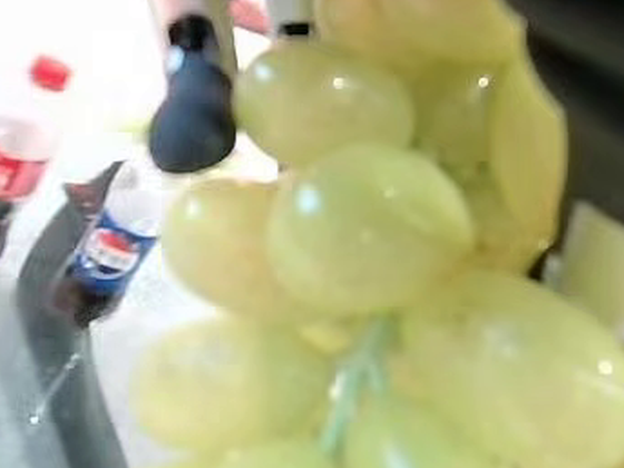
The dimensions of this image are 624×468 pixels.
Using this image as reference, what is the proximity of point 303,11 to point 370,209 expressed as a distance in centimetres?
7.1

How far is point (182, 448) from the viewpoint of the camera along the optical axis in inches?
3.78

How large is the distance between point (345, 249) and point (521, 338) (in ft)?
0.086

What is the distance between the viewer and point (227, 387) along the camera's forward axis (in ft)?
0.300

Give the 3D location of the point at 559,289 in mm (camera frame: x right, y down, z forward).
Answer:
(36, 8, 80)

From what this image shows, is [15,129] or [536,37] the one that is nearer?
[536,37]

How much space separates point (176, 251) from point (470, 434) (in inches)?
2.20

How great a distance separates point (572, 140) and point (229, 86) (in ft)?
0.258

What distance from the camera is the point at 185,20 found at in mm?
124

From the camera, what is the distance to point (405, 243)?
8.1 centimetres

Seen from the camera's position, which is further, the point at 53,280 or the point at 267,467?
the point at 53,280

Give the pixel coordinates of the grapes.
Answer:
(390, 323)

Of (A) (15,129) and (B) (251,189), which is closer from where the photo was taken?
(B) (251,189)

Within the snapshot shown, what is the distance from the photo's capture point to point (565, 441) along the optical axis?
72mm

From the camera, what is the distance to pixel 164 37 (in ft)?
0.416

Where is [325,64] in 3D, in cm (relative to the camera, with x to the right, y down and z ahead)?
(0.3, -3.0, 9.9)

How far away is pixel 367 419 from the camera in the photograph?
0.087 metres

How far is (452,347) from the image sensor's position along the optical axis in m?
0.079
